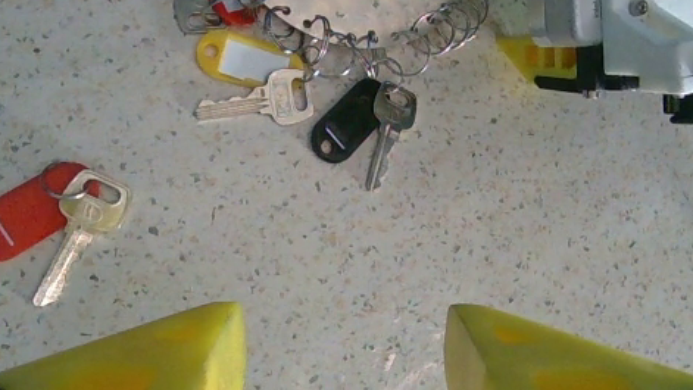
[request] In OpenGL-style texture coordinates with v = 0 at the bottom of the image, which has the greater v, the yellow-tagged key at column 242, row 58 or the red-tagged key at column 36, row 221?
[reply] the yellow-tagged key
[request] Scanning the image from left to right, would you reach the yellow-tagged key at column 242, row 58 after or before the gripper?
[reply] before
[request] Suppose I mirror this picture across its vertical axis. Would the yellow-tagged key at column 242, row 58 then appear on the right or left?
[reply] right
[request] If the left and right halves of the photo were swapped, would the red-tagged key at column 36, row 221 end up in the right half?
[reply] yes
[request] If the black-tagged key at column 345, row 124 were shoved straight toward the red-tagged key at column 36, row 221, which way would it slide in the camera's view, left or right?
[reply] left
